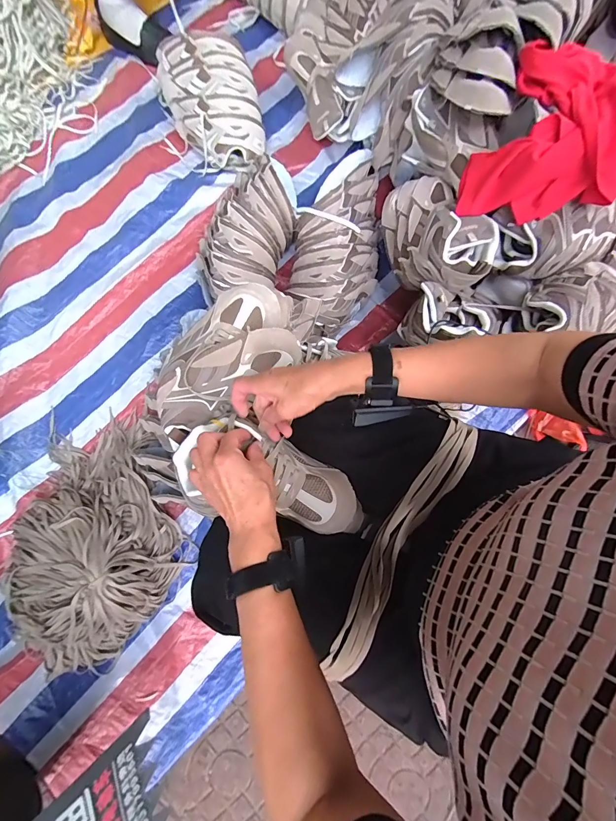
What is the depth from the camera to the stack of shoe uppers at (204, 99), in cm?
86.1
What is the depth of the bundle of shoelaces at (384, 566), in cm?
45.4
